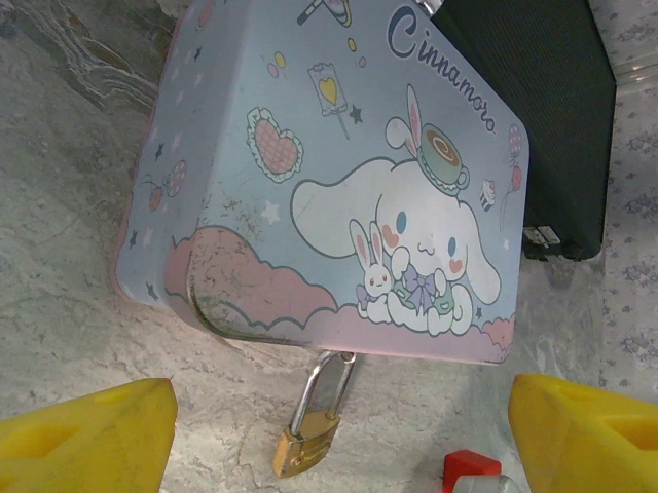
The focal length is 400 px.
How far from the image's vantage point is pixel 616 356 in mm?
636

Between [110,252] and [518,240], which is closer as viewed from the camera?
[110,252]

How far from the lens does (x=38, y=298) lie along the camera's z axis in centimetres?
13.1

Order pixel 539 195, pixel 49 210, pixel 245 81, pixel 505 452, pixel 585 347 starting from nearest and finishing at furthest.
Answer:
1. pixel 245 81
2. pixel 49 210
3. pixel 539 195
4. pixel 505 452
5. pixel 585 347

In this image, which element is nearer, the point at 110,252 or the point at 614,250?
the point at 110,252

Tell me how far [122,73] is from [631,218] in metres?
0.782

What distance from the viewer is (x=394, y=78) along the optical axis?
0.461ft

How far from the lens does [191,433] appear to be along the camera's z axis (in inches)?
6.50

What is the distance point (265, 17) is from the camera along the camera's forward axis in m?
0.104

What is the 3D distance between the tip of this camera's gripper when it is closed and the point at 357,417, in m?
0.153

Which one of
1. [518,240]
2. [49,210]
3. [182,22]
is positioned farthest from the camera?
[518,240]

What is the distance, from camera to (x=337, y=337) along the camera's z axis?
12.0 cm

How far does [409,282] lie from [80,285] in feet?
0.379

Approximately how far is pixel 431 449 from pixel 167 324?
0.702 feet

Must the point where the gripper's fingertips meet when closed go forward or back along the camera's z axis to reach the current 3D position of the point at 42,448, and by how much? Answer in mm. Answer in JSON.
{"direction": "back", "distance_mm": 21}

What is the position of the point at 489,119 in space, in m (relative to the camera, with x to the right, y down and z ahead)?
(0.073, -0.060, 0.188)

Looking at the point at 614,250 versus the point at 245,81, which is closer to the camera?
the point at 245,81

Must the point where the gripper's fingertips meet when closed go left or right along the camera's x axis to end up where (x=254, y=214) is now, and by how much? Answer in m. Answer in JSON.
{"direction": "left", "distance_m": 0.021}

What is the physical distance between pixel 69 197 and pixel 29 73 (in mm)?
41

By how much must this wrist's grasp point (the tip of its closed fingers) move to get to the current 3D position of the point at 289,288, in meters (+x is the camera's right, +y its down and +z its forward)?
(-0.013, -0.024, 0.016)

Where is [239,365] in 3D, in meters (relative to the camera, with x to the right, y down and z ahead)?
(-0.043, 0.053, 0.181)

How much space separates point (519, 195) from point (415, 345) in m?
0.112

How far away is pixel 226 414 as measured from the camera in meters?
0.176

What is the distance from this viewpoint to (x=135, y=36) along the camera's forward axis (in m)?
0.153

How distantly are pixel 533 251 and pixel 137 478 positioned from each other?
0.357m

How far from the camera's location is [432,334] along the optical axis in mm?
154

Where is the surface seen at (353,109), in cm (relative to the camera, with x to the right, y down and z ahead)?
(0.6, -4.3, 12.6)
